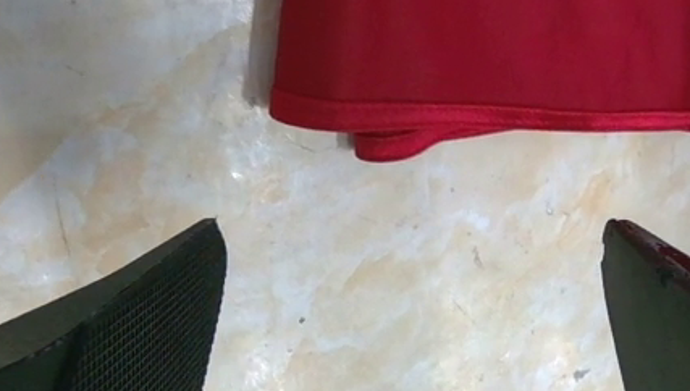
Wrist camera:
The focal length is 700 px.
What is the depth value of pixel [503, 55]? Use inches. 9.0
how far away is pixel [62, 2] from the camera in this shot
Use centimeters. 15.4
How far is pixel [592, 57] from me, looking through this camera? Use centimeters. 25.2
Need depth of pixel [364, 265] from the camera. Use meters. 0.231
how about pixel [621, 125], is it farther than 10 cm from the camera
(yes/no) yes
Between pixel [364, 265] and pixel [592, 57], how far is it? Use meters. 0.116
